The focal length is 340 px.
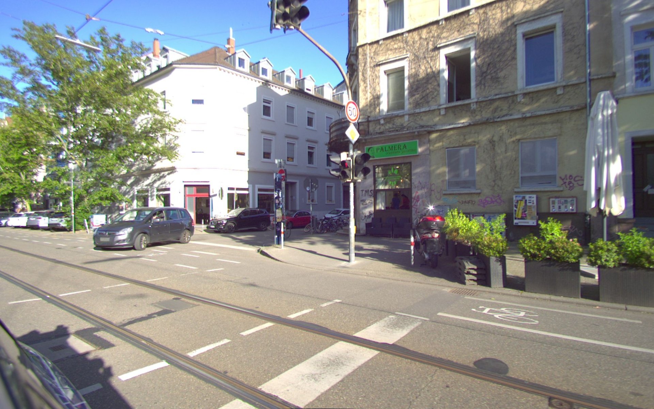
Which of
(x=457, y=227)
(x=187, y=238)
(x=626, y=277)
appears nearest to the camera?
(x=626, y=277)

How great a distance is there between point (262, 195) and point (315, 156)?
6393 millimetres

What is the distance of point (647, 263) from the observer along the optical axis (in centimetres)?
527

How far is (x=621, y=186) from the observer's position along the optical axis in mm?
7052

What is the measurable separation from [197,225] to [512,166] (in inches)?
534

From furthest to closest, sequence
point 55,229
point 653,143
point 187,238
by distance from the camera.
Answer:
point 55,229 > point 187,238 > point 653,143

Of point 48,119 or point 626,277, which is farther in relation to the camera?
point 48,119

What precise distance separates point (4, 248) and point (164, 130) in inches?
459

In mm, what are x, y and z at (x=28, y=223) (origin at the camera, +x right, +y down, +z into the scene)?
(-23563, 1544, 27246)

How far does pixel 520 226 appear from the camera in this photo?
471 inches

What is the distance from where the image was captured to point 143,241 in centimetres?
1283

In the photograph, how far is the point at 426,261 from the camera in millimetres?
8877

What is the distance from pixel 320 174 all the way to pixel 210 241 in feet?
63.3

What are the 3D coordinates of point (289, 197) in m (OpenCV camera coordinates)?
(-3.09, -0.56, 32.56)

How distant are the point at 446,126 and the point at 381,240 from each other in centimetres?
508

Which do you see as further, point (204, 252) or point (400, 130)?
point (400, 130)

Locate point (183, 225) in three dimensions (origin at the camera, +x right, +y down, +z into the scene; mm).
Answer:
(-6229, 963, 15236)

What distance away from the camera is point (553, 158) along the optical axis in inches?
454

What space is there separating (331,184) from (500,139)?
23.6m

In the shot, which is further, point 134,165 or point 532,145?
point 134,165

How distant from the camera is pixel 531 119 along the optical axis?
38.7 feet

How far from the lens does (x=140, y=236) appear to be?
41.9ft

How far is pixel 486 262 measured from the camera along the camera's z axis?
693cm
